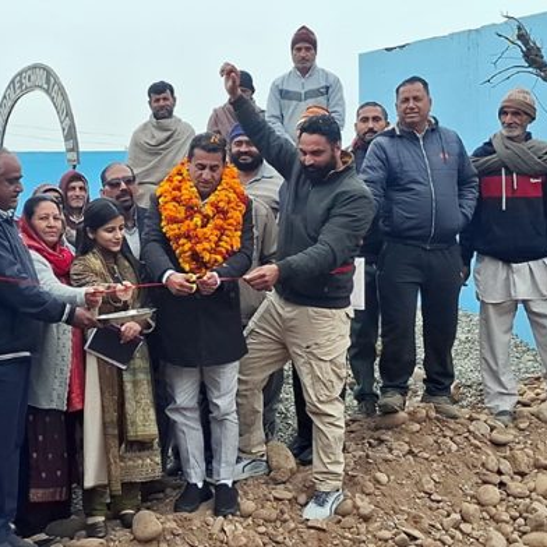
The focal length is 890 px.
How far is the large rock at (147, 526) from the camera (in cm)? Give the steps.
Opposite edges: (147, 509), (147, 542)
Actual span ≈ 16.6 cm
Apparent span = 542 - 509 = 33 px
Depth = focal length × actual span / apparent span = 890 × 16.6 / 33 = 447.7 cm
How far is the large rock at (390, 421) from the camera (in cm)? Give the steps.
Opposite edges: (375, 423), (408, 418)
Actual span ≈ 21.5 cm
Apparent span = √((408 - 375)² + (423 - 418)²) = 33 px
Depth = focal length × actual span / apparent span = 890 × 21.5 / 33 = 579.8 cm
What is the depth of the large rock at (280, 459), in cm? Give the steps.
Opposite edges: (278, 441), (278, 482)
Actual span ≈ 23.8 cm
Apparent span = 482 - 441 = 41 px
Depth = focal length × actual span / apparent span = 890 × 23.8 / 41 = 516.6 cm
